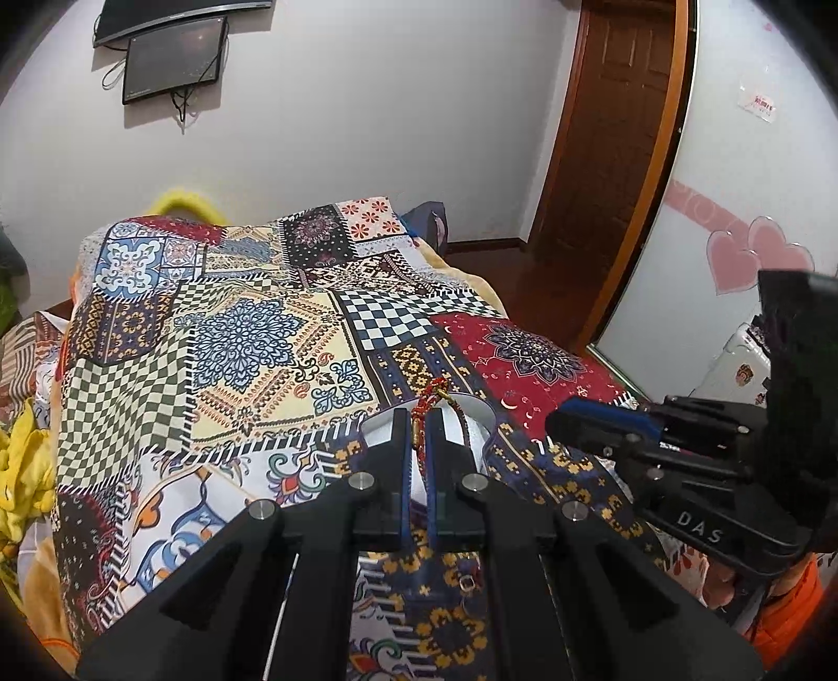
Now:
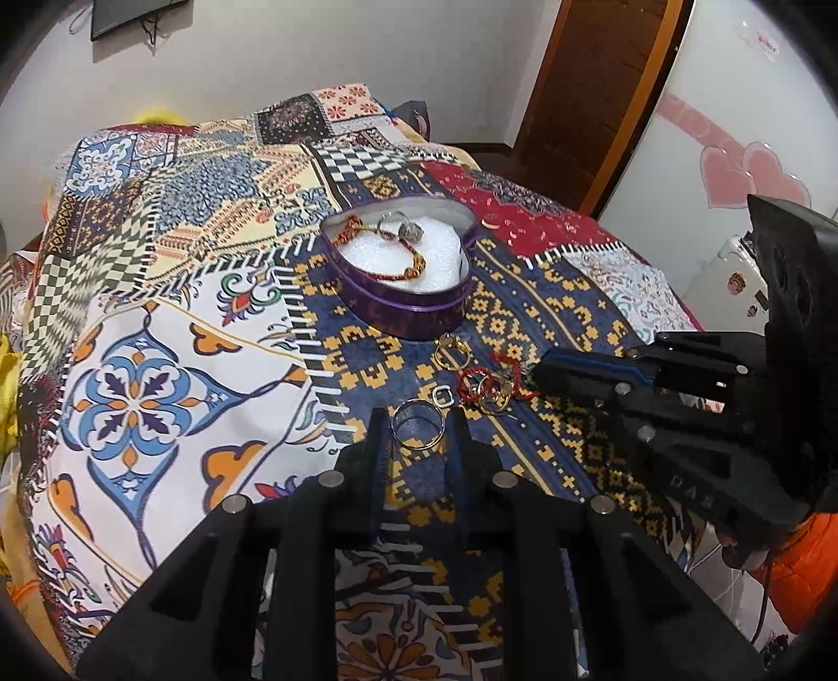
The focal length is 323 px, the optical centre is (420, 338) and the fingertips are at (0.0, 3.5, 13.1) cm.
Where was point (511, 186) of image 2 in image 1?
[529, 346]
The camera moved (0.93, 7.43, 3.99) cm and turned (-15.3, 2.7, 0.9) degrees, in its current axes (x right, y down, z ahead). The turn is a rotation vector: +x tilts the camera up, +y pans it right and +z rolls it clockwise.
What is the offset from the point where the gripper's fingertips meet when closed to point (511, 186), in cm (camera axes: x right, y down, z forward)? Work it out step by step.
Same point in image 1: (529, 346)
Lens distortion: too large to triangulate
Depth ≈ 29.6 cm
Right of the camera ≈ 9.4 cm
Down from the camera ≈ -15.6 cm
Offset = (right, down, depth) - fingertips = (9.4, -15.6, 29.6) - (0.0, 3.5, 13.1) = (9.4, -19.1, 16.5) cm
Would the fingertips close on that exact spot? no
